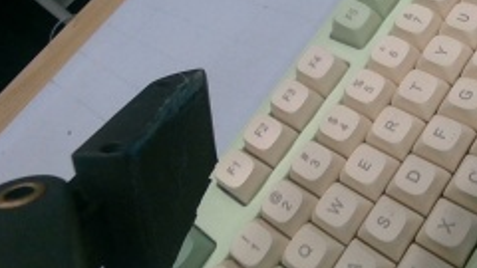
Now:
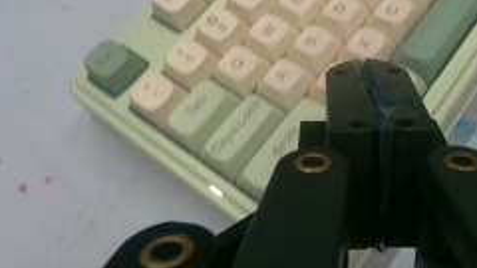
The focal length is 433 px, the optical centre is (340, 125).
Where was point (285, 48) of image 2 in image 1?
[356, 227]
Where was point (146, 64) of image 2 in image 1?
[213, 244]
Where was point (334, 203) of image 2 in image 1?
on the gripper
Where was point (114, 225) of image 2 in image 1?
out of view
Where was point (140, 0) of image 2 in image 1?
hidden
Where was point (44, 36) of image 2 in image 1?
hidden
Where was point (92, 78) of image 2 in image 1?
hidden
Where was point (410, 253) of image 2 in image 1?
out of view
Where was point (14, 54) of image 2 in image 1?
hidden
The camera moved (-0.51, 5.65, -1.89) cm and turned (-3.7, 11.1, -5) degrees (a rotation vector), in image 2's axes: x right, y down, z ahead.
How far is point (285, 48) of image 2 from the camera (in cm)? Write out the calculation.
Match in image 1: (356, 227)
Lens distortion: small
Without the rotation = (356, 227) rotated by (3.7, -11.1, 5) degrees = (264, 196)
Shift in y = 196 - 48 = 148 px
Pixels from centre = 196 - 125 = 71 px
Depth = (focal length * move down - pixels from centre * move ahead) / shift = (433 * 5.65 - 71 * (-1.89)) / 148 = (2446.45 - (-134.19)) / 148 = 2580.64 / 148 = 17.4 cm
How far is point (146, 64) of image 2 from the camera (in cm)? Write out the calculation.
Match in image 1: (213, 244)
Lens distortion: small
Without the rotation = (213, 244) rotated by (3.7, -11.1, 5) degrees = (108, 207)
Shift in y = 207 - 64 = 143 px
Pixels from centre = 207 - 125 = 82 px
Depth = (focal length * move down - pixels from centre * move ahead) / shift = (433 * 5.65 - 82 * (-1.89)) / 143 = (2446.45 - (-154.98)) / 143 = 2601.43 / 143 = 18.2 cm
